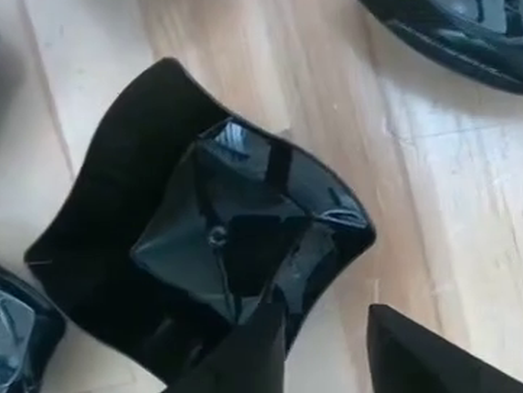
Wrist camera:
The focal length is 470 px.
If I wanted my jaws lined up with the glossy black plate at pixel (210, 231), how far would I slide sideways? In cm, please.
left by 3.3
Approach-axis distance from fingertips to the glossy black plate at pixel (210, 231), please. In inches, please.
1.7
